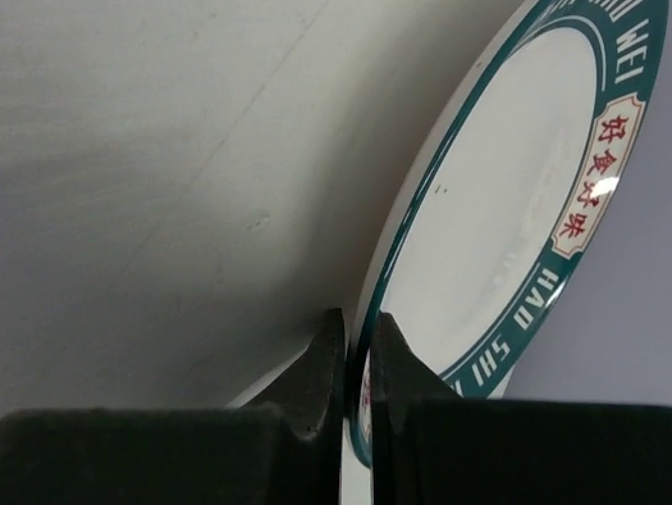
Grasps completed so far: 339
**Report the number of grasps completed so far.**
339 grasps.

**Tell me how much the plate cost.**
The photo doesn't show what the plate cost, so I can't tell.

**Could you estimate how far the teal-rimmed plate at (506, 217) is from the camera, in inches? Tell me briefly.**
Along the camera's viewing axis, the teal-rimmed plate at (506, 217) is 8.3 inches out.

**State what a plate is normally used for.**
Serving or holding food.

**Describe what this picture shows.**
Two dark gripper fingers hold the edge of a white plate with a green rim bearing white lettering and red Chinese characters, against a pale, lightly scuffed surface.

